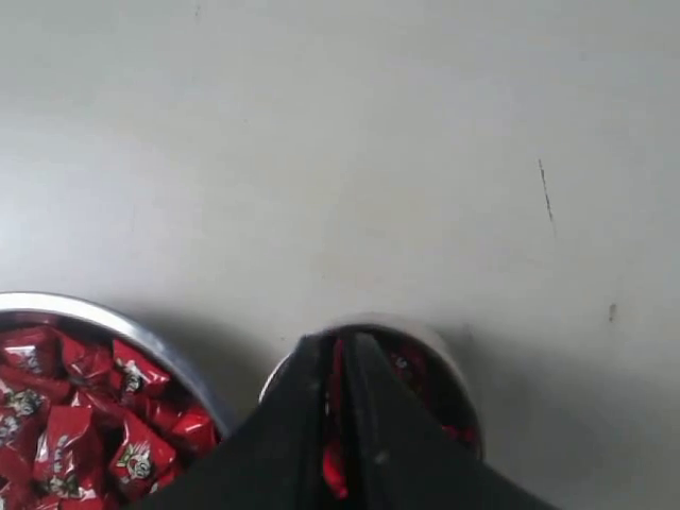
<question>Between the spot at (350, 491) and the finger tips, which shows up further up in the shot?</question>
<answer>The finger tips are further up in the shot.</answer>
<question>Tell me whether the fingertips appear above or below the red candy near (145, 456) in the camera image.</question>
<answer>The fingertips appear above the red candy near (145, 456) in the camera image.</answer>
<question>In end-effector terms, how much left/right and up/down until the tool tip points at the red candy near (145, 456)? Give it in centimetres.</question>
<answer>I'd say 7.7 centimeters to the left and 8.8 centimeters down.</answer>
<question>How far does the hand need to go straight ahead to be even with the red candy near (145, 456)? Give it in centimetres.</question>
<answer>Approximately 6.9 centimeters.</answer>
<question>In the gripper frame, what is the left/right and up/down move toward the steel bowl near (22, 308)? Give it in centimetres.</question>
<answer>The sideways and vertical offset from the gripper's axis to the steel bowl near (22, 308) is 12.9 centimeters to the left and 3.4 centimeters down.</answer>
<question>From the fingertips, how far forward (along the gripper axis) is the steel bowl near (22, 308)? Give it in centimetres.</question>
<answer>About 9.4 centimeters along the axis.</answer>
